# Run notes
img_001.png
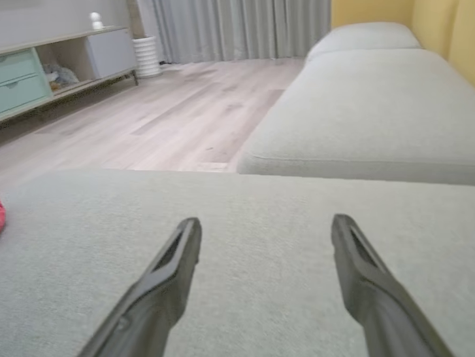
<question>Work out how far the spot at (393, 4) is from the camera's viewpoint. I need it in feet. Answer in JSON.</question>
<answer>{"answer_ft": 7.7}</answer>
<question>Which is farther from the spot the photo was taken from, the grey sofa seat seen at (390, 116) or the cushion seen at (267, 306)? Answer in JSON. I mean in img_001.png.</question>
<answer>{"answer": "grey sofa seat"}</answer>
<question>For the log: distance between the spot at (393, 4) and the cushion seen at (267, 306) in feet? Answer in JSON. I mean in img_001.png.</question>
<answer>{"answer_ft": 9.1}</answer>
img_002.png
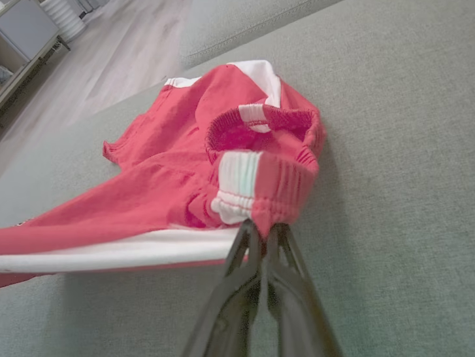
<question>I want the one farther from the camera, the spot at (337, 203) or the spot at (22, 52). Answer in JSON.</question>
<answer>{"answer": "spot at (22, 52)"}</answer>
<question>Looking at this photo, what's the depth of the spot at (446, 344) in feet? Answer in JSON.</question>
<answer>{"answer_ft": 0.5}</answer>
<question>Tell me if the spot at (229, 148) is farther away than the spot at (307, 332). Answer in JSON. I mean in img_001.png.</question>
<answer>{"answer": true}</answer>
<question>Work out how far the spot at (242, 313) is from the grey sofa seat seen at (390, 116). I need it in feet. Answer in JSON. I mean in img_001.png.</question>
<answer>{"answer_ft": 1.8}</answer>
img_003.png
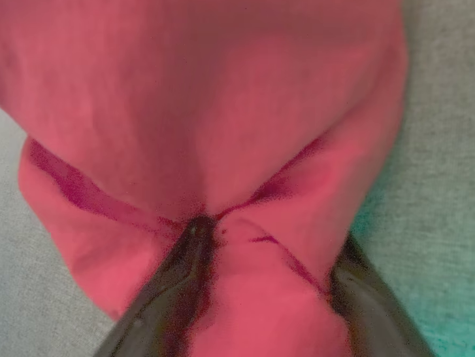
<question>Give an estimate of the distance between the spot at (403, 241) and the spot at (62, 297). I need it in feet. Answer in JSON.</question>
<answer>{"answer_ft": 0.5}</answer>
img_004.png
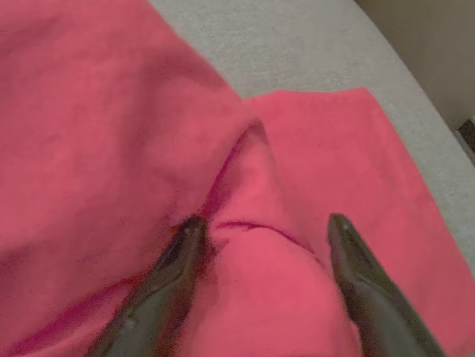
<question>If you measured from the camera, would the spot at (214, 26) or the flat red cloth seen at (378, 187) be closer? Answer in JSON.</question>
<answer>{"answer": "flat red cloth seen at (378, 187)"}</answer>
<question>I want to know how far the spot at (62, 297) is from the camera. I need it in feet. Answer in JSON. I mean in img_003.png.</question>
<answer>{"answer_ft": 0.5}</answer>
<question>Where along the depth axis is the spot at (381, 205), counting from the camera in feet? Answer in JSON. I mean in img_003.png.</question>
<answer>{"answer_ft": 0.3}</answer>
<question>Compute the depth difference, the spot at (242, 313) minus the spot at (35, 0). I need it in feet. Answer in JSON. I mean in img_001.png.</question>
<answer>{"answer_ft": -7.4}</answer>
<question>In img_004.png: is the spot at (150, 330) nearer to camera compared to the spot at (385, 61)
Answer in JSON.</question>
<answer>{"answer": true}</answer>
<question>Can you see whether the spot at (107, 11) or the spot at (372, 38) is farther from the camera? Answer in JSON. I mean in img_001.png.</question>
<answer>{"answer": "spot at (107, 11)"}</answer>
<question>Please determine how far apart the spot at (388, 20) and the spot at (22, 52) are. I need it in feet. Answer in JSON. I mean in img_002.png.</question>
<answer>{"answer_ft": 9.4}</answer>
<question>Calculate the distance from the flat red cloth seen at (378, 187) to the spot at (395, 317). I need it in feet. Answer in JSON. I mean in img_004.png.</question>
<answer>{"answer_ft": 0.4}</answer>
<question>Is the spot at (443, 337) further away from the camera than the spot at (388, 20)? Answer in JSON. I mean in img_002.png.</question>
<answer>{"answer": false}</answer>
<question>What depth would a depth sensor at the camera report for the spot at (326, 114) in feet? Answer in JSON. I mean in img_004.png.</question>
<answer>{"answer_ft": 0.6}</answer>
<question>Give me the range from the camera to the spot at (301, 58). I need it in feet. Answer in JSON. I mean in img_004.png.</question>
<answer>{"answer_ft": 0.8}</answer>
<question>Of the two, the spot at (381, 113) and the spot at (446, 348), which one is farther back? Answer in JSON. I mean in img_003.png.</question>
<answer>{"answer": "spot at (381, 113)"}</answer>
